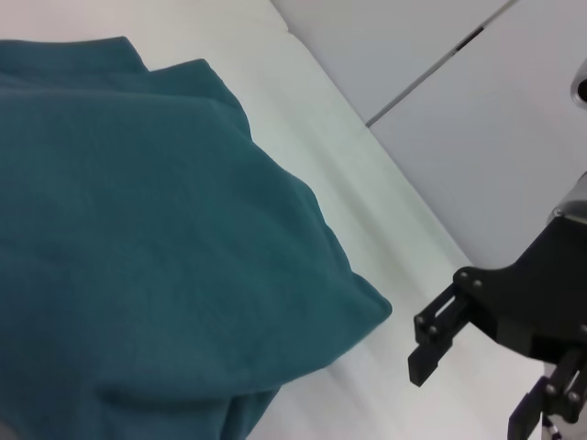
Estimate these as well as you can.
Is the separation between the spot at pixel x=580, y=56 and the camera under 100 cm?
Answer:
Yes.
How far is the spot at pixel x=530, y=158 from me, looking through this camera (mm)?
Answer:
736 mm.
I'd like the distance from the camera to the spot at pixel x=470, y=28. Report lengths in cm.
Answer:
73.8 cm.
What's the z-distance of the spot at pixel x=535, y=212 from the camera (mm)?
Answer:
746 mm.
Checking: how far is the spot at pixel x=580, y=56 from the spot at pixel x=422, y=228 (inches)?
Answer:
11.1 in.
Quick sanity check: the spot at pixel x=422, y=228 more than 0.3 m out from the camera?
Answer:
Yes.
